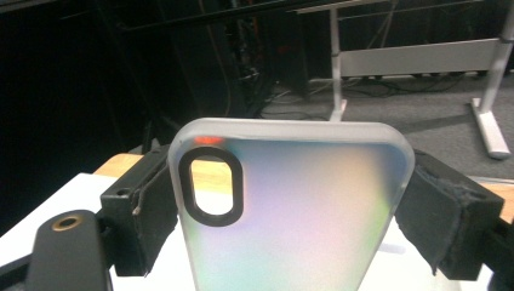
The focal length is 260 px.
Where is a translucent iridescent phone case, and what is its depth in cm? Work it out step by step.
Position in the image: (321, 172)
Endpoints: (177, 204), (397, 204)
Apparent span = 397 - 177 = 220 px
Real span ~ 6.3 cm
Depth = focal length * real span / apparent span = 260 * 6.3 / 220 = 7.4 cm
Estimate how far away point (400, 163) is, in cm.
6.8
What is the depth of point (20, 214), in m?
1.018
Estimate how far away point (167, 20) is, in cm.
119.1
